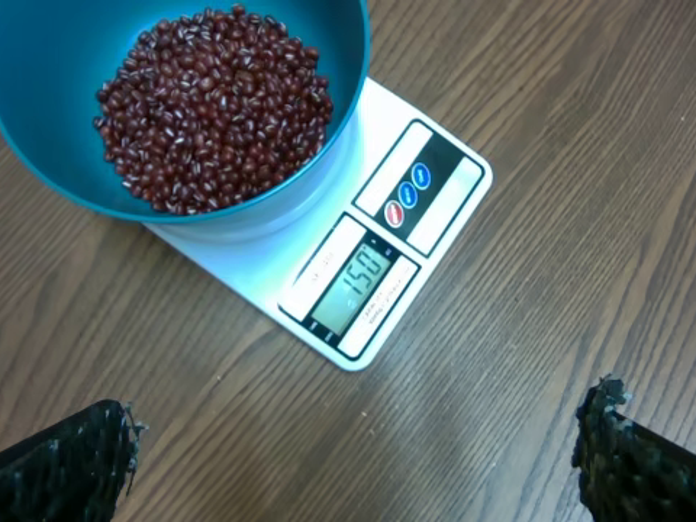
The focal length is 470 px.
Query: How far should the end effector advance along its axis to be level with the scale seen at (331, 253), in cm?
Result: Around 17.4 cm to go.
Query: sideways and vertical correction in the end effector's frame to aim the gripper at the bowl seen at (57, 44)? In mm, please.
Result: Aligning the claw with the bowl seen at (57, 44) in the end effector's frame takes 150 mm to the left and 68 mm up.
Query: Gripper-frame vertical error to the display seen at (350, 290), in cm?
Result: Go 6.1 cm down.
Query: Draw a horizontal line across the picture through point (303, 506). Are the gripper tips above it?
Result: Yes.
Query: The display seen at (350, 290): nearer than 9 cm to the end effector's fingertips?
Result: No
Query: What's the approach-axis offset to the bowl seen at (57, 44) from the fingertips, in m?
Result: Approx. 0.183 m.
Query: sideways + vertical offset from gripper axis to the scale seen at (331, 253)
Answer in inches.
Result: It's 0.6 in to the left and 1.6 in down.
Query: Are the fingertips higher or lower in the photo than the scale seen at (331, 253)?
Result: In the photo, the fingertips appear lower than the scale seen at (331, 253).
